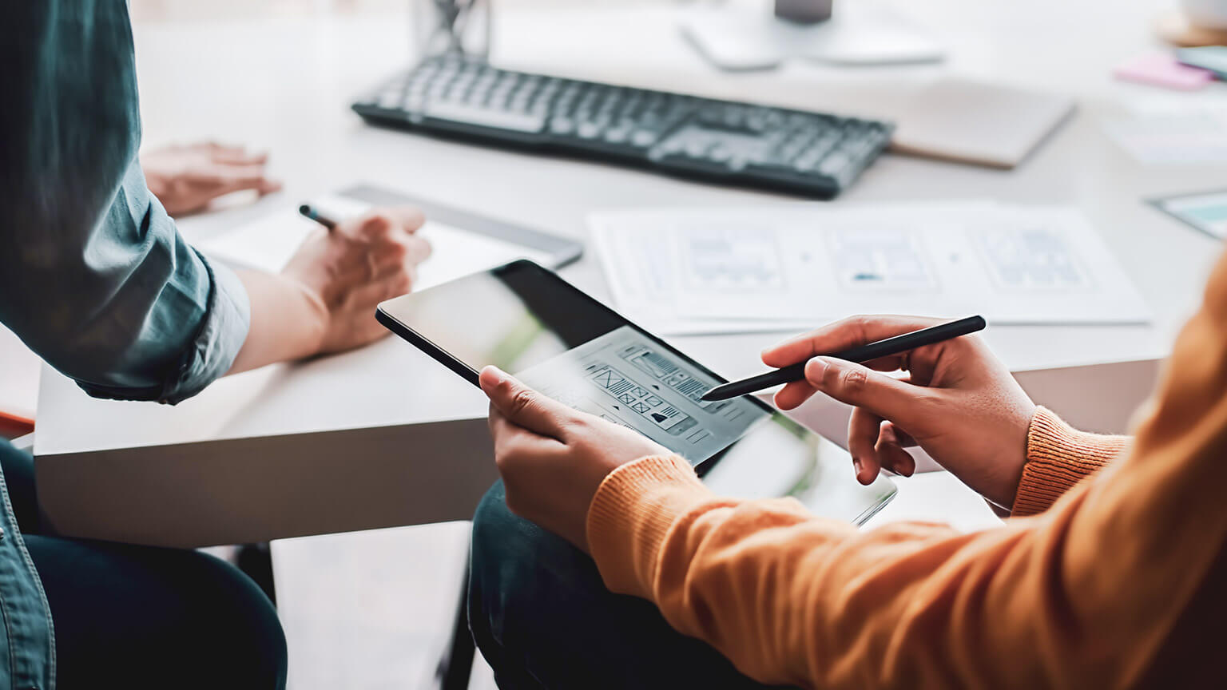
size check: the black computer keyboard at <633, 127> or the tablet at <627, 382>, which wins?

The black computer keyboard

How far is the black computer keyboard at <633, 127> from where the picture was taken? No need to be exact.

121 cm

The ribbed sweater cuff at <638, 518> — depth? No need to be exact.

76 cm

